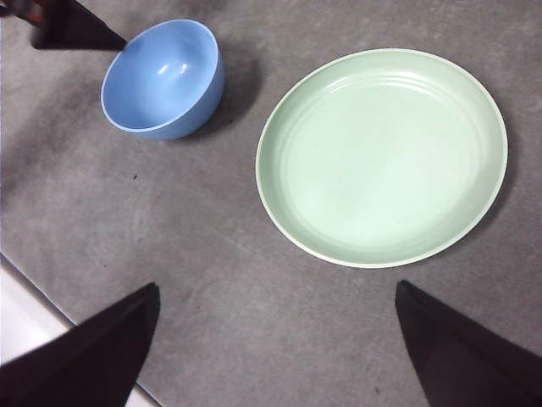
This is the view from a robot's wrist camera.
jaw tips to the empty plate at (381, 156) forward along the tool axis: 22.1 centimetres
required gripper move to reach the bowl at (165, 80): 12.7 centimetres to the left / 4.3 centimetres up / 35.1 centimetres forward
left or right from the jaws to the empty plate at (381, 156): Right
